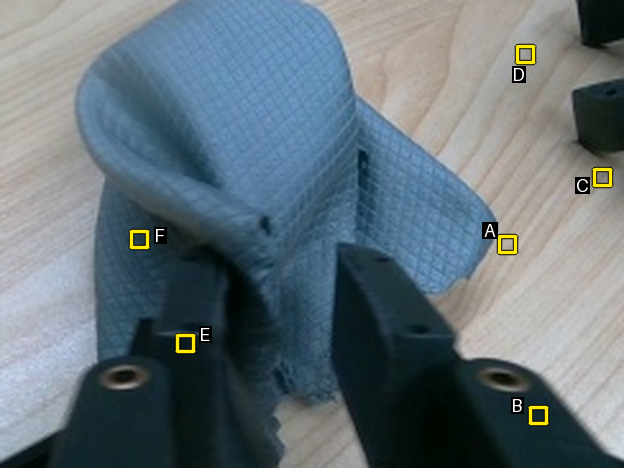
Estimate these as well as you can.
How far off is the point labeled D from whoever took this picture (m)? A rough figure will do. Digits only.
0.23
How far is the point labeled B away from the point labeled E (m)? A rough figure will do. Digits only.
0.04
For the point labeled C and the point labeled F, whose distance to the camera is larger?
point labeled C
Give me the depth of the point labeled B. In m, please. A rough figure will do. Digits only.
0.07
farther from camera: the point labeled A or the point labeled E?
point labeled A
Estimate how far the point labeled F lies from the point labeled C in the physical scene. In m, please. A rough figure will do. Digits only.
0.16
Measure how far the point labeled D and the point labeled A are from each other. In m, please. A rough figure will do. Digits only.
0.09
